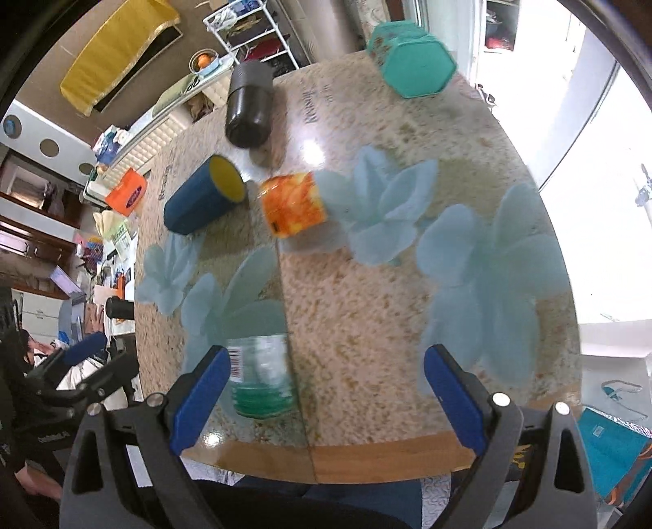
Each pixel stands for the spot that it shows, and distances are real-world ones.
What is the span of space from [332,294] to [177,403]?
0.648 feet

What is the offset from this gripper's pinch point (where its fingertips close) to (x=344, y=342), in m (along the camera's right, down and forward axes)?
(0.014, 0.027, 0.112)

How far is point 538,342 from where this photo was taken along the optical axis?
0.594ft

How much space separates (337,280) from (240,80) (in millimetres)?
345

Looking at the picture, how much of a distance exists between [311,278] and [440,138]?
0.753 ft

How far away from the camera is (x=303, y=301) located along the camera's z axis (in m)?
0.26

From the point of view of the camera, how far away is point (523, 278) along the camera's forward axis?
7.81 inches

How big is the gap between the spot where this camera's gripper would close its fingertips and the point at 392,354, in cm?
11.9

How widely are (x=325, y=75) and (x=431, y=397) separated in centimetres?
48.5

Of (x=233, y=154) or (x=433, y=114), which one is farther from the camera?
(x=233, y=154)

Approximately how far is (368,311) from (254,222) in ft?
0.58

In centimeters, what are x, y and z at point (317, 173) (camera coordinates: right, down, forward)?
(-1.4, -12.7, 28.6)

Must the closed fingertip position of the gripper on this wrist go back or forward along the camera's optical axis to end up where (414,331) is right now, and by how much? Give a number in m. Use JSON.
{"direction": "forward", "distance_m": 0.094}

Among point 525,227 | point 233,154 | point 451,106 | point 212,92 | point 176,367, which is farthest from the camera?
point 212,92

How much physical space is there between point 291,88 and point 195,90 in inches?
55.18

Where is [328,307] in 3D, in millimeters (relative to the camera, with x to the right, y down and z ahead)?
(0, 30, 253)

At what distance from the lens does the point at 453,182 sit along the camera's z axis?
236 millimetres

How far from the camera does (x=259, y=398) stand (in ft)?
0.67

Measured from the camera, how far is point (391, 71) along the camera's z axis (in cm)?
22.5

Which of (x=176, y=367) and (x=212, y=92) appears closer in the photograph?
(x=176, y=367)

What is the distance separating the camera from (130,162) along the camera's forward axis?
1462 millimetres

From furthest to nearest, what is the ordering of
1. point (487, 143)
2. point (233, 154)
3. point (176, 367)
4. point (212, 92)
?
point (212, 92) → point (233, 154) → point (176, 367) → point (487, 143)

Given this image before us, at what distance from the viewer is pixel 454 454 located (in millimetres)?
184

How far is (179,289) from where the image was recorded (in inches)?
12.68

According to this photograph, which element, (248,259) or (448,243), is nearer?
(448,243)

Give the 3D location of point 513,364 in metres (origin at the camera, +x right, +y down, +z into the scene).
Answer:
(0.182, 0.086, 0.186)

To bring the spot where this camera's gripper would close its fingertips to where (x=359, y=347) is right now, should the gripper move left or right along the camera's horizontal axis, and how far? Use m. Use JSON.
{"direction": "right", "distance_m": 0.028}
